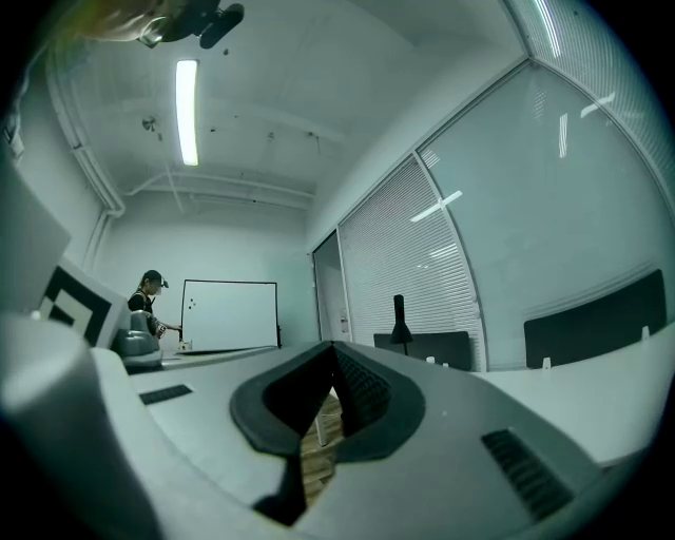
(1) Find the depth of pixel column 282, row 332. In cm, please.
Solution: It's roughly 219 centimeters from the lens.
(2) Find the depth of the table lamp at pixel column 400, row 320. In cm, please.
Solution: It's roughly 70 centimeters from the lens.
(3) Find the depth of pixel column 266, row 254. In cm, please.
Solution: It's roughly 250 centimeters from the lens.
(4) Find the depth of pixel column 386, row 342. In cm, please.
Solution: It's roughly 121 centimeters from the lens.
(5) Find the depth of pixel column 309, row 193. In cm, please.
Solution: It's roughly 285 centimeters from the lens.
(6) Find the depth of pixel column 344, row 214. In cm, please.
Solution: It's roughly 190 centimeters from the lens.
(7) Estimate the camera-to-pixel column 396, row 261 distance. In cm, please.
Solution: Around 125 centimeters.
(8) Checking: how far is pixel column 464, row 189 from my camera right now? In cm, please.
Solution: It's roughly 79 centimeters from the lens.
